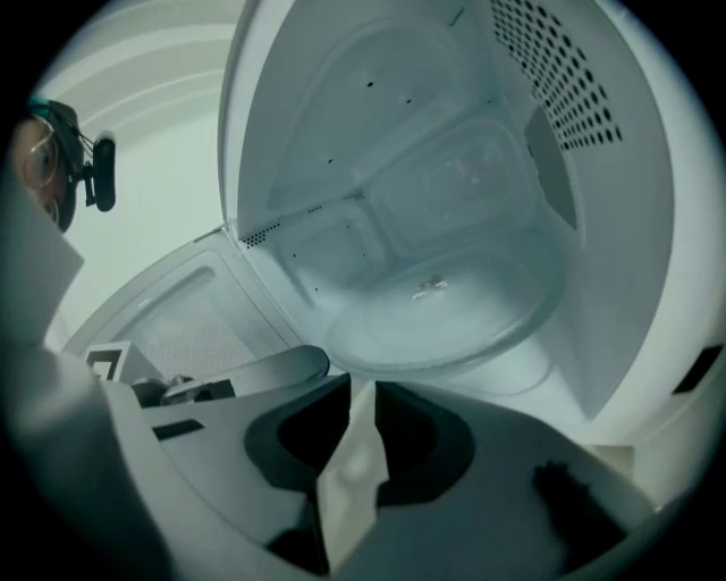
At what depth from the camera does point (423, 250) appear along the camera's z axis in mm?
315

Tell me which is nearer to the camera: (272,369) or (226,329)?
(272,369)

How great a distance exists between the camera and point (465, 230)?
24.4cm

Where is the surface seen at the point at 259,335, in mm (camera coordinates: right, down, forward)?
(-139, 58, 199)

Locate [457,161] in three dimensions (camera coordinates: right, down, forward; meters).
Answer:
(0.127, -0.179, 0.188)

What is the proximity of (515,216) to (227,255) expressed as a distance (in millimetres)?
387

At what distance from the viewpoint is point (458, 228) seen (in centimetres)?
25.0

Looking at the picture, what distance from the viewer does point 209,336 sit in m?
0.162

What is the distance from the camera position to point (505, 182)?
166mm

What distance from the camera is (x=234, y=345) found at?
0.592 feet

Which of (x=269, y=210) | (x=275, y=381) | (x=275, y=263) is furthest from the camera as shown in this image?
(x=275, y=263)

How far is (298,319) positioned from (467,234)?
0.944 feet

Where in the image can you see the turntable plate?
(448, 312)

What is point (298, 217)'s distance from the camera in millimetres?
238

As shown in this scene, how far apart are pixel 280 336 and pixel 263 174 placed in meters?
0.189

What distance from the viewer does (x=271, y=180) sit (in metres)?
0.119

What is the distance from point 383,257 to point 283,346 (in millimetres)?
253

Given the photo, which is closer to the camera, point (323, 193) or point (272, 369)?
point (272, 369)
